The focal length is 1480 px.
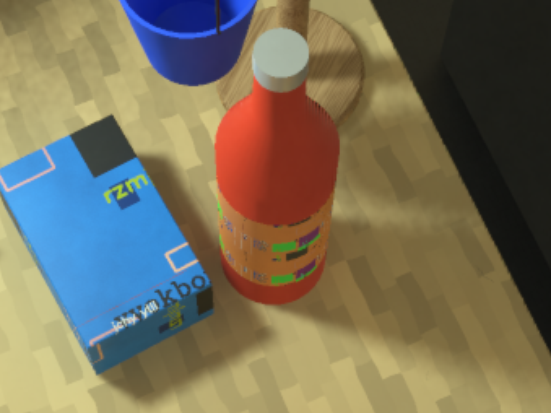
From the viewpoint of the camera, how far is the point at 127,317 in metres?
0.984

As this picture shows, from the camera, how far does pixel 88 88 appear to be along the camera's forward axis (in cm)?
112.1

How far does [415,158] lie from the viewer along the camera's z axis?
3.617ft

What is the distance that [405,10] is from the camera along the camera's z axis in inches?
86.48

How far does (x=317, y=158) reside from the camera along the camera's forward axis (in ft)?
2.869
